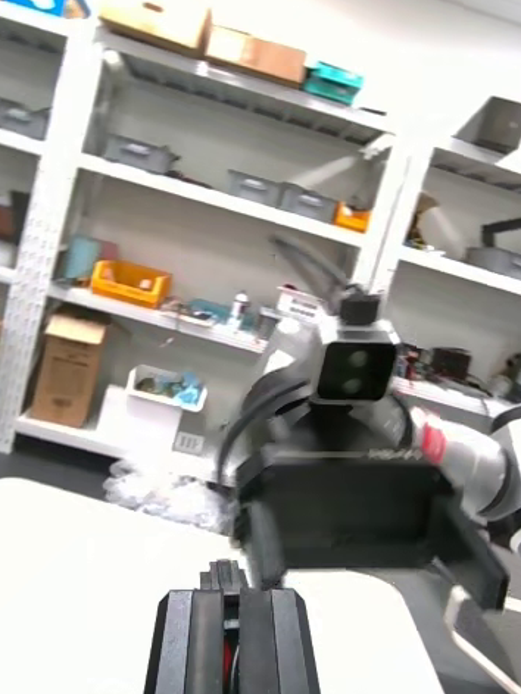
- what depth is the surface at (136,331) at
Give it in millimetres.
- 2717 mm
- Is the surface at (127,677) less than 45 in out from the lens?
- Yes
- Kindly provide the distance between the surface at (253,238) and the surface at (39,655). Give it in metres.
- 2.292 m
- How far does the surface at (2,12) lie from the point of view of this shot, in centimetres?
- 223.8 cm
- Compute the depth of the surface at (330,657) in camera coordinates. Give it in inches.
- 30.1 in
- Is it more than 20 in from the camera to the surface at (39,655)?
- Yes
